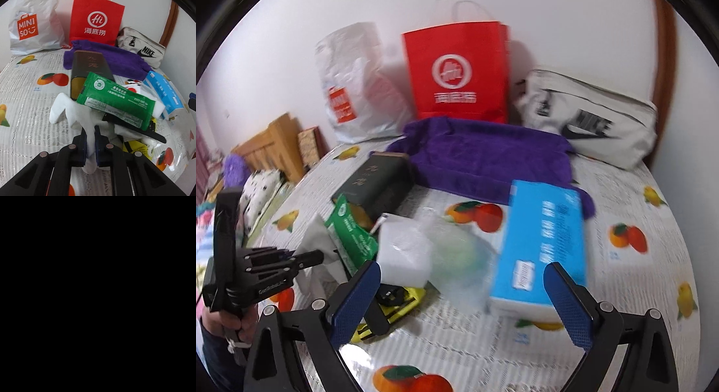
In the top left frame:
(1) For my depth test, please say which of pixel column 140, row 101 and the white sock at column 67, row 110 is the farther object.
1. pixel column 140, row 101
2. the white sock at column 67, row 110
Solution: 1. pixel column 140, row 101
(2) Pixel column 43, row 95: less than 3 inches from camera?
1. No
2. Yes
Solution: 1. No
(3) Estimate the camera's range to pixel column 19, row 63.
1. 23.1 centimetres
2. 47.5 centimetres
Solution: 1. 23.1 centimetres
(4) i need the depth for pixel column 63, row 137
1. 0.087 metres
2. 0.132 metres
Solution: 2. 0.132 metres
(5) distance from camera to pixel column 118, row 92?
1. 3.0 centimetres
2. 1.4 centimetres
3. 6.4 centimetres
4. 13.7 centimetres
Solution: 4. 13.7 centimetres
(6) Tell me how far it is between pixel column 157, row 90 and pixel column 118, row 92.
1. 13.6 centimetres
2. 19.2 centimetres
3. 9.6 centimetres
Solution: 2. 19.2 centimetres
